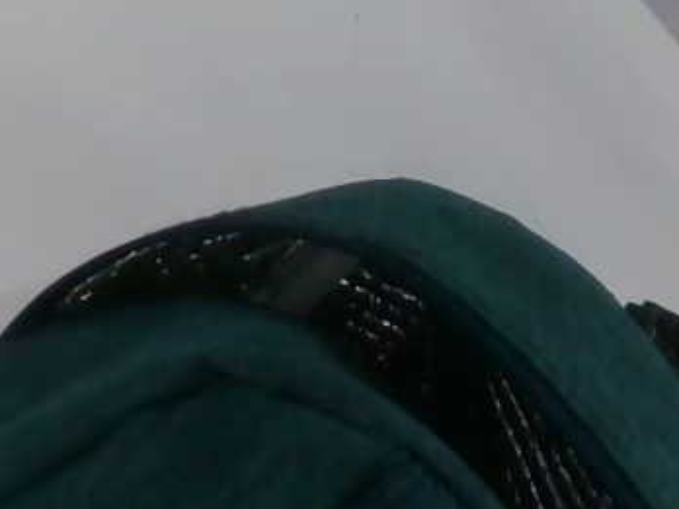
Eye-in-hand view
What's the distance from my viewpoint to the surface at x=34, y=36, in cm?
approx. 45 cm
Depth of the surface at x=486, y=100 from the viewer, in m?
approx. 0.64 m
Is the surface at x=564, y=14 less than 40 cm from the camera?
no
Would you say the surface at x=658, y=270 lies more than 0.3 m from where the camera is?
yes
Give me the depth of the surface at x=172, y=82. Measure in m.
approx. 0.49 m
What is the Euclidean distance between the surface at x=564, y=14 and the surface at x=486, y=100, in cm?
approx. 15 cm
